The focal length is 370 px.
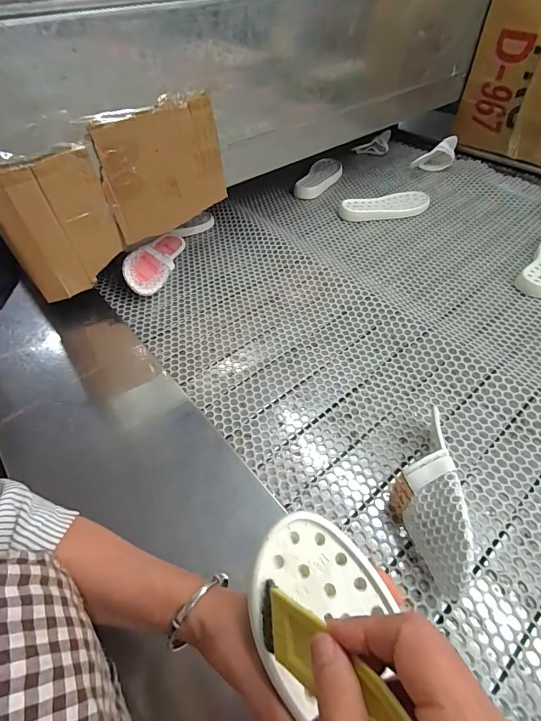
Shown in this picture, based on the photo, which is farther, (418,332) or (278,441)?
(418,332)

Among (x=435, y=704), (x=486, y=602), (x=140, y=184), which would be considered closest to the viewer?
(x=435, y=704)

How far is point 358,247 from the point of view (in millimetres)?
879

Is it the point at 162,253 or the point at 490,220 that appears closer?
the point at 162,253

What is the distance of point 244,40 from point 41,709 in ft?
2.836

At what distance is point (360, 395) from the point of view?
0.586 m

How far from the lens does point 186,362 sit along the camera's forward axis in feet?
2.114

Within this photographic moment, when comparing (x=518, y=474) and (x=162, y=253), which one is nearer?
(x=518, y=474)

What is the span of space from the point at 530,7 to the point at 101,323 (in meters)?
1.309

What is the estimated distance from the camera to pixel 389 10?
1084mm

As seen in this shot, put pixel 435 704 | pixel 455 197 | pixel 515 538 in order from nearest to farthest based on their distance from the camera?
pixel 435 704 < pixel 515 538 < pixel 455 197

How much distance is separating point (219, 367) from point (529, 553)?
49.0 cm

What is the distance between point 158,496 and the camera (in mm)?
484

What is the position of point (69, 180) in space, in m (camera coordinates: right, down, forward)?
(-0.312, -0.280, 0.574)

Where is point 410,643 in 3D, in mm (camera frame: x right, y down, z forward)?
(58, 118, 153)

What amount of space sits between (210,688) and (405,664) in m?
0.305

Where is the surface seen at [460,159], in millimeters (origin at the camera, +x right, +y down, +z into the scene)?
(597, -630, 1159)

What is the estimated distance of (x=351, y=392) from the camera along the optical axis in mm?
591

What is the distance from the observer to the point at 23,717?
182mm

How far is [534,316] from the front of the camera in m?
0.696

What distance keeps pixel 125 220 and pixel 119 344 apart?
262 millimetres

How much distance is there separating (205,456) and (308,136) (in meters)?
0.770

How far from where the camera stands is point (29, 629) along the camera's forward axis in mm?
207
